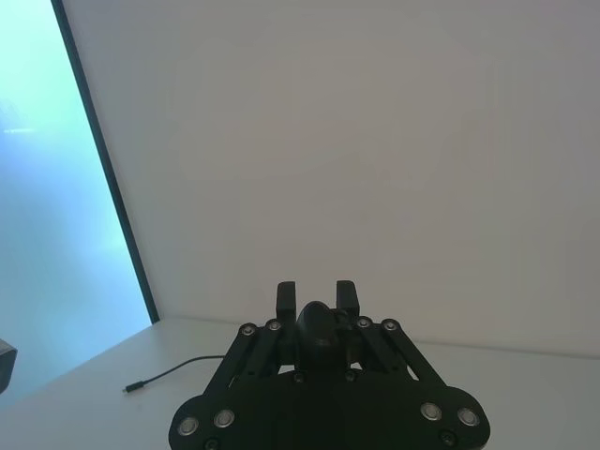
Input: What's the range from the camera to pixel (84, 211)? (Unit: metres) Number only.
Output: 0.934
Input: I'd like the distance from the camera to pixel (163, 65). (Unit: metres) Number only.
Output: 0.704
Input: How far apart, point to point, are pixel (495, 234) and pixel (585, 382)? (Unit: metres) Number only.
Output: 0.213
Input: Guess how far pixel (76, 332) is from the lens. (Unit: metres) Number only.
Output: 1.135
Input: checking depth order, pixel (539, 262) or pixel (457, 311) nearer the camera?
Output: pixel (539, 262)
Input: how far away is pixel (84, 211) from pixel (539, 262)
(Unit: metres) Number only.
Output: 0.986
